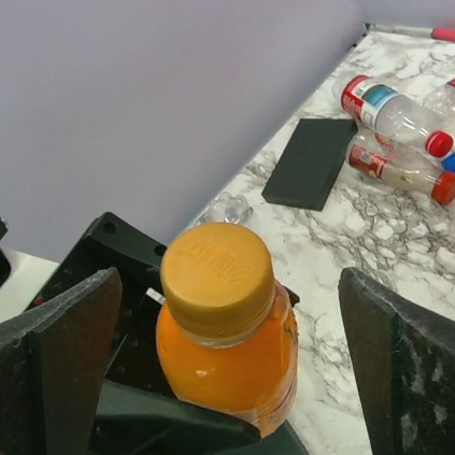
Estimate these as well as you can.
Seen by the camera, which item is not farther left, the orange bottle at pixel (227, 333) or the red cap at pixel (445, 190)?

The red cap.

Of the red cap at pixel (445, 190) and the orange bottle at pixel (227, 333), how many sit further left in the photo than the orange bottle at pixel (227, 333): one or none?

None.

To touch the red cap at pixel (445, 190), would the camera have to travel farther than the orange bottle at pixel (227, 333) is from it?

Yes.

